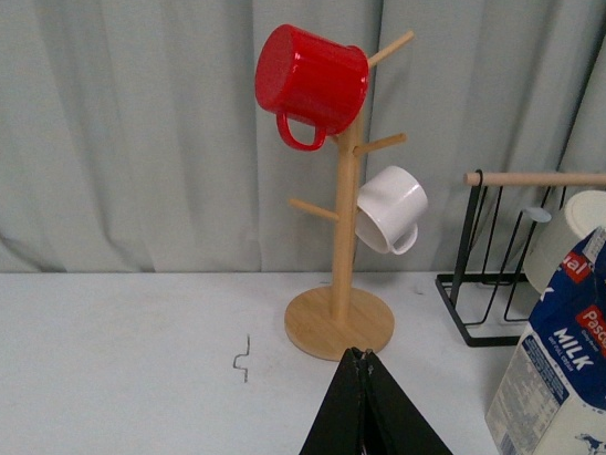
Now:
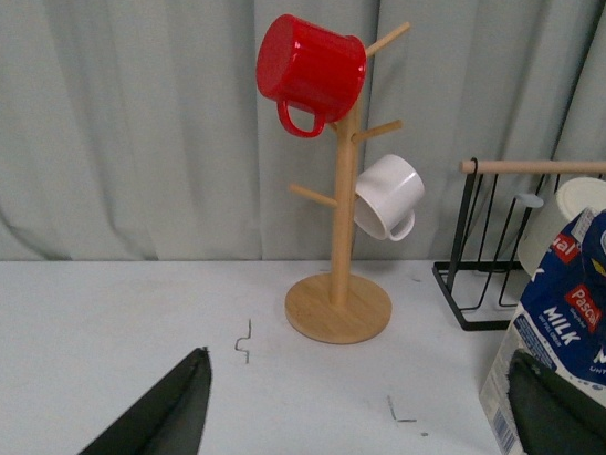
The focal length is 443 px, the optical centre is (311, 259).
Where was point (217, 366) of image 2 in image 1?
[214, 385]
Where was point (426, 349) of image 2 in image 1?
[430, 366]
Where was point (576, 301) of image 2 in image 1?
[588, 323]
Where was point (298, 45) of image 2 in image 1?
[298, 57]
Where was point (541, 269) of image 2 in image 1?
[550, 288]
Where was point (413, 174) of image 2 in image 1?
[416, 186]
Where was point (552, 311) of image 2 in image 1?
[562, 333]
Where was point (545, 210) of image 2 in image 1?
[552, 224]
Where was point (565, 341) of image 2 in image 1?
[577, 366]
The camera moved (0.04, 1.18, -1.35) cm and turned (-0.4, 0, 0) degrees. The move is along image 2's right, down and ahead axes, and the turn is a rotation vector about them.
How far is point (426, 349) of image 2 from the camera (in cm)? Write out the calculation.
Same point in image 1: (430, 366)
Lens distortion: small
Without the rotation = (430, 366) rotated by (0.4, 0, 0) degrees = (430, 363)
Parallax in y = 363 - 349 = 14 px
Pixels from centre = 363 - 259 = 104 px
Depth = (focal length · move down - pixels from centre · move ahead) / parallax = (443 · 1.18 - 104 · (-1.35)) / 14 = (522.74 - (-140.4)) / 14 = 663.14 / 14 = 47.4 cm
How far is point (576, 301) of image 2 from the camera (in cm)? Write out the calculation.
Same point in image 1: (588, 323)
Lens distortion: small
Without the rotation = (588, 323) rotated by (0.4, 0, 0) degrees = (588, 320)
Parallax in y = 320 - 301 = 19 px
Pixels from centre = 320 - 259 = 61 px
Depth = (focal length · move down - pixels from centre · move ahead) / parallax = (443 · 1.18 - 61 · (-1.35)) / 19 = (522.74 - (-82.35)) / 19 = 605.09 / 19 = 31.8 cm
